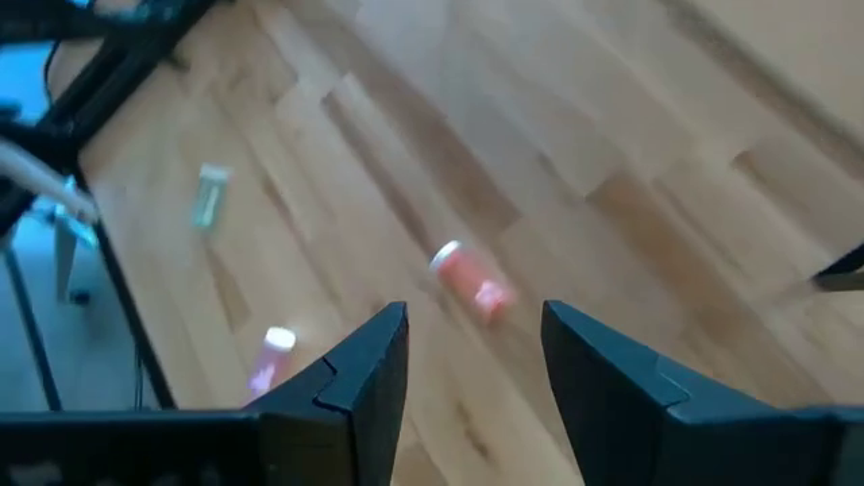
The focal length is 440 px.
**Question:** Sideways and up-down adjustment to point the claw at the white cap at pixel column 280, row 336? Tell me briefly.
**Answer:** Slide 16.2 centimetres to the left and 17.0 centimetres down.

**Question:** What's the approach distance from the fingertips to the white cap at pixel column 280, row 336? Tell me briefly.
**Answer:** Roughly 25.6 centimetres.

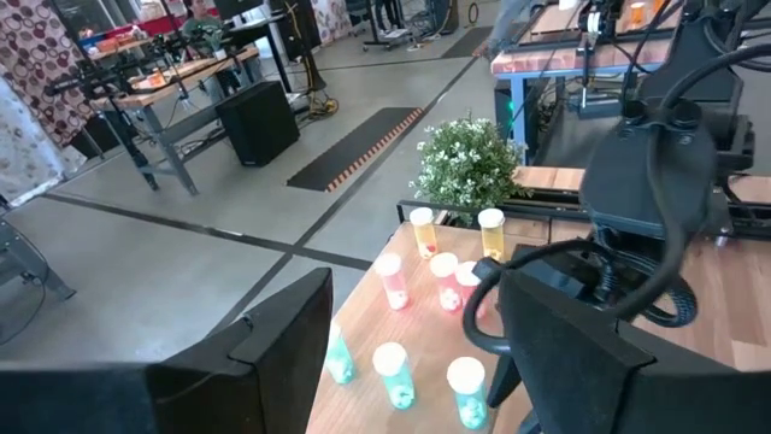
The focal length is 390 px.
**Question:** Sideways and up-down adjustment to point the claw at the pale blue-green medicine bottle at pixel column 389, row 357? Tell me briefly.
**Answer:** Slide 0.9 centimetres to the left and 15.6 centimetres down.

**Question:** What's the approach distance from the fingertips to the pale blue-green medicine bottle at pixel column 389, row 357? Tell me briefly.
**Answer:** Roughly 16.1 centimetres.

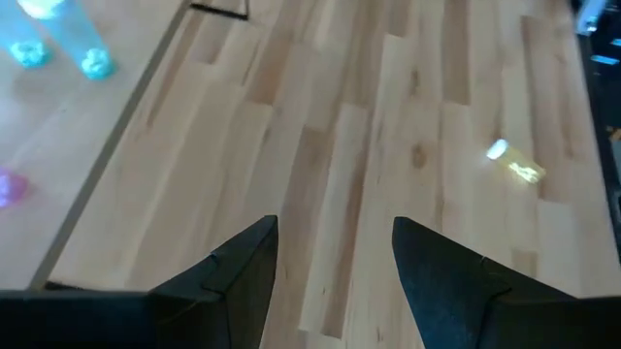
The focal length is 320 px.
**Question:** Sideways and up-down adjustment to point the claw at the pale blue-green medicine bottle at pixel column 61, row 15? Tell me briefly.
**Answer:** Slide 15.5 centimetres to the left and 8.2 centimetres up.

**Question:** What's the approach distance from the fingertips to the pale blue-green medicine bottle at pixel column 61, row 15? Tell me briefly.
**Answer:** Roughly 10.3 centimetres.

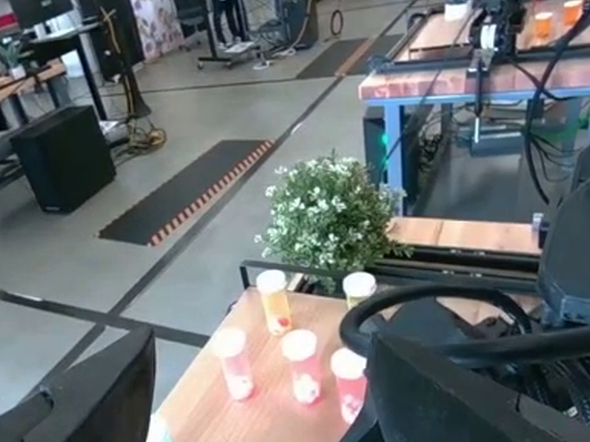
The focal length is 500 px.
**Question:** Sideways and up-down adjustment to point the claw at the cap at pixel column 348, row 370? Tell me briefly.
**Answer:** Slide 8.2 centimetres to the right and 14.7 centimetres down.

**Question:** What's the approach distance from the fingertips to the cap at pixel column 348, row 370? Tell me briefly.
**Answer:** Roughly 23.3 centimetres.

